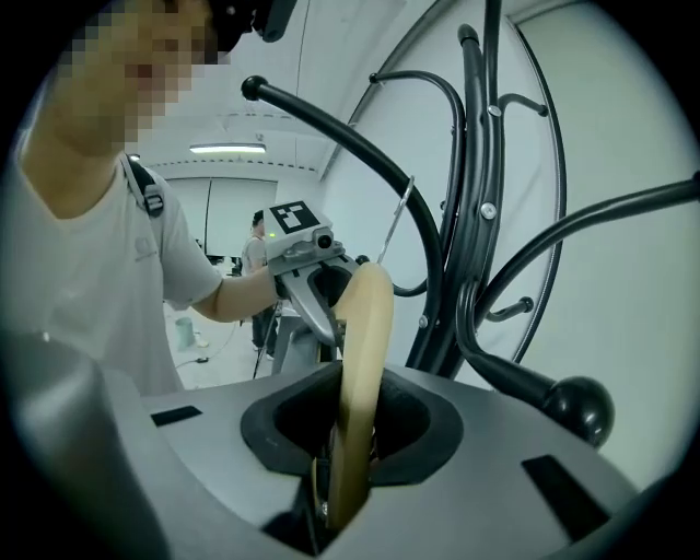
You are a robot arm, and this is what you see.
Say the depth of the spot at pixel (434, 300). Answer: 128 mm.
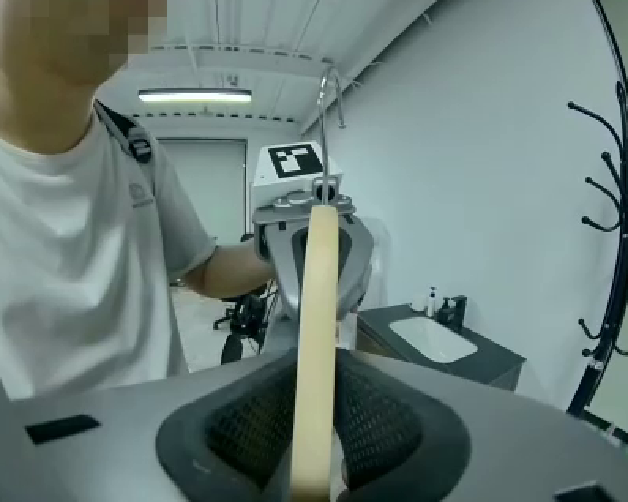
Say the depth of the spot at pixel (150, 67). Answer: 1741 mm.
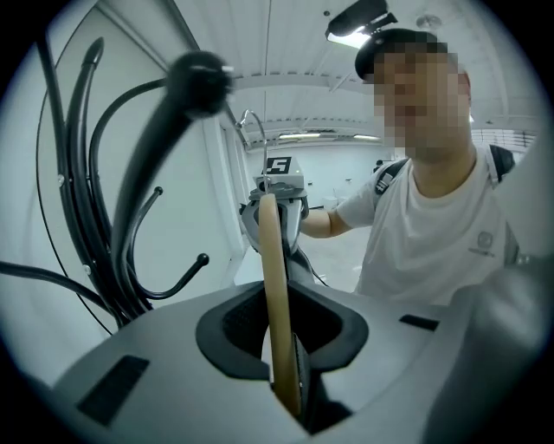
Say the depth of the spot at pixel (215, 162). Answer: 1393 mm.
